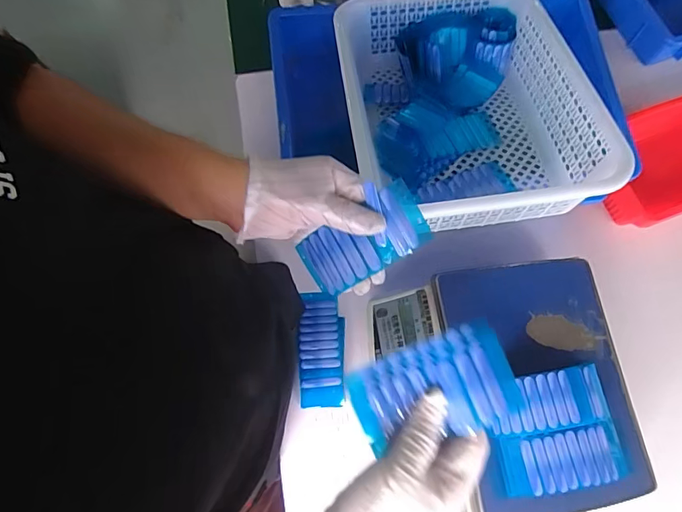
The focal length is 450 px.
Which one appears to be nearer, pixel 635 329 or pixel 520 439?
pixel 520 439

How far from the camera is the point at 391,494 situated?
10.96 inches

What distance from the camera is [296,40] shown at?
0.613m

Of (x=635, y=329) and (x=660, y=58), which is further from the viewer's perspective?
(x=660, y=58)

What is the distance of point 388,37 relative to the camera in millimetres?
624

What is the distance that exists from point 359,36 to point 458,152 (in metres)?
0.228

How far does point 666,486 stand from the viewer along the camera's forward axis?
1.873 ft

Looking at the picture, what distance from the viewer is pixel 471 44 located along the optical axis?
0.591 m

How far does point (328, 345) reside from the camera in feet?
1.987

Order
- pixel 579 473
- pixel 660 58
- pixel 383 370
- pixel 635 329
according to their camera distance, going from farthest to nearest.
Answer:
pixel 660 58
pixel 635 329
pixel 579 473
pixel 383 370

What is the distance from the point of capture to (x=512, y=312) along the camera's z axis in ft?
1.692

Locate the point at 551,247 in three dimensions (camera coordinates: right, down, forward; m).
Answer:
(0.297, -0.012, 0.617)

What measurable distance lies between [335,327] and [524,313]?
0.248 metres

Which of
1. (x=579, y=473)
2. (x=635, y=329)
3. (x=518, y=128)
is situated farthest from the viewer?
(x=635, y=329)

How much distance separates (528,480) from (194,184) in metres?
0.425

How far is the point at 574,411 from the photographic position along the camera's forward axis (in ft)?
1.441

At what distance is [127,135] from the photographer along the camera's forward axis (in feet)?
1.107

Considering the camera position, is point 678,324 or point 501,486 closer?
point 501,486

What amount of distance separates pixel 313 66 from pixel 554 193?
0.392 metres

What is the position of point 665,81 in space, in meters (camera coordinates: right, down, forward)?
(0.547, -0.294, 0.725)

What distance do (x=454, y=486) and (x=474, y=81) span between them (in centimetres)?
50.1

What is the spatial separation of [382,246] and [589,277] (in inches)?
12.61

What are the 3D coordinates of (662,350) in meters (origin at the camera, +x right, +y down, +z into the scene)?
(0.456, 0.134, 0.609)
